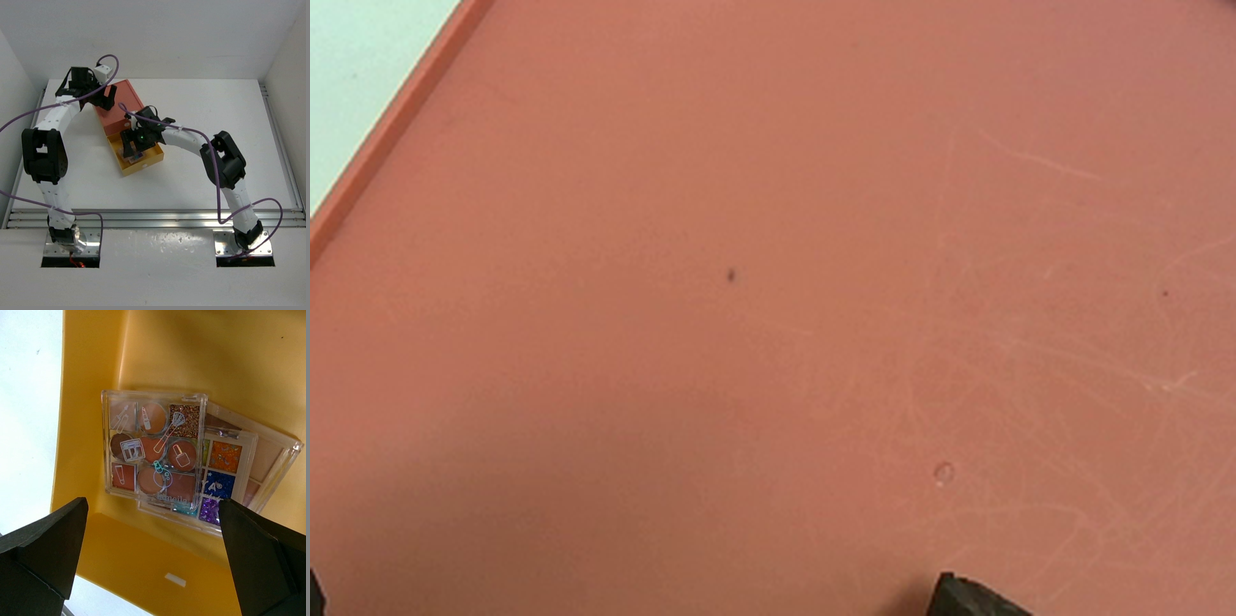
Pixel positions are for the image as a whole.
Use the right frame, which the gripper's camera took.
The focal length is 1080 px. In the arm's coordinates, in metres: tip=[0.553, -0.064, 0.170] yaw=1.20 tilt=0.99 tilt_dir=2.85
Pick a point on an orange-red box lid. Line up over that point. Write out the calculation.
Orange-red box lid: at (881, 220)
Going straight down, the gripper lands at: (632, 596)
Gap right in the image ≈ 0.038 m
Gap up in the image ≈ 0.054 m
Image right, in the arm's axes = (cos(yaw), sin(yaw)) = (cos(1.20), sin(1.20)) = (0.362, 0.932)
Image up, in the arm's axes = (-sin(yaw), cos(yaw)) = (-0.932, 0.362)
Move = gap right * image right + gap up * image up = 0.038 * (0.362, 0.932) + 0.054 * (-0.932, 0.362) = (-0.037, 0.055) m
Target = tip + move = (0.553, -0.064) + (-0.037, 0.055) = (0.516, -0.009) m
Distance to move = sqrt((-0.037)^2 + 0.055^2) = 0.066 m
Lined up to begin with (within 0.02 m)? 0.066 >= 0.02, so no
